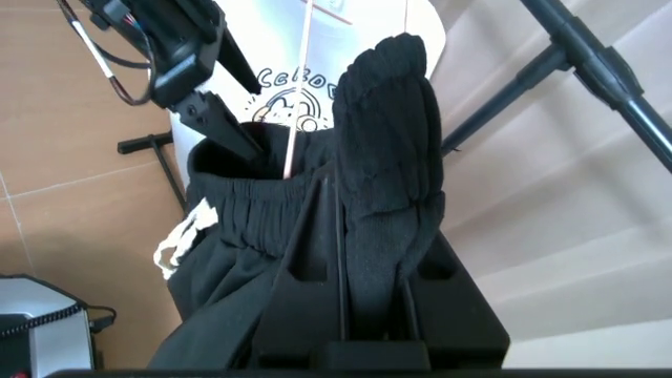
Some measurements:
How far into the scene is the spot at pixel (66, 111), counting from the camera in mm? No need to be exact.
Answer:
1165mm or so.
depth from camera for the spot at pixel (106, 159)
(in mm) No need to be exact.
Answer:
1166mm, roughly.
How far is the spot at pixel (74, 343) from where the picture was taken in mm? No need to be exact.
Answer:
Approximately 732mm.
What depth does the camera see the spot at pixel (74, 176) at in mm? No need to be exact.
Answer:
It's about 1093mm away.
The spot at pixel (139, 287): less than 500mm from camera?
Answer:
nope
